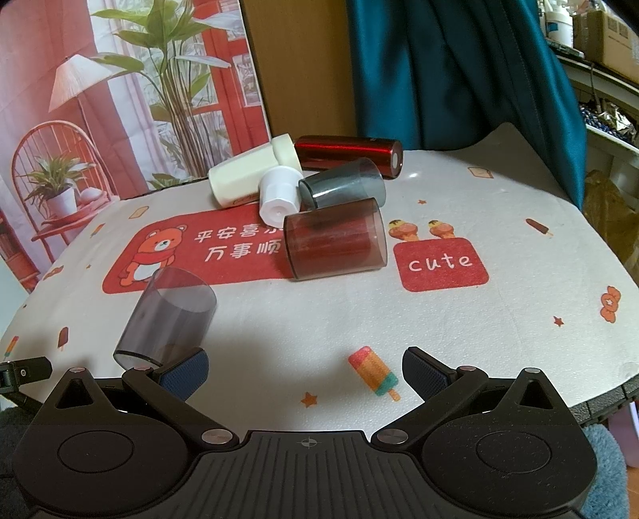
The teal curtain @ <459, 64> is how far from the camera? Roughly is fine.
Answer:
~34 centimetres
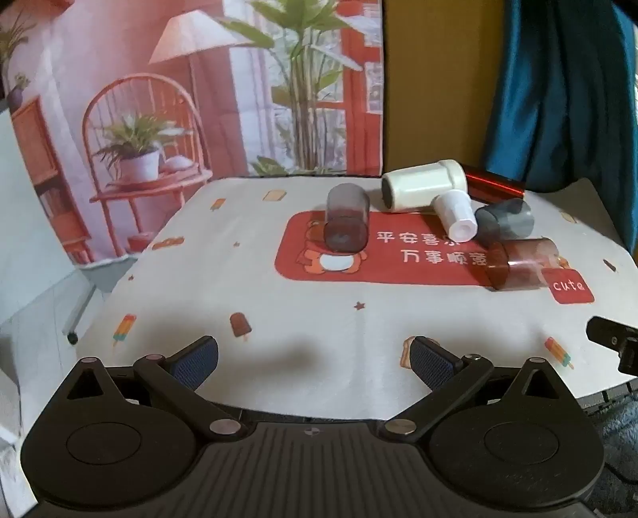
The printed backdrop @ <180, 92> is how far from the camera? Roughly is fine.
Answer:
~61 centimetres
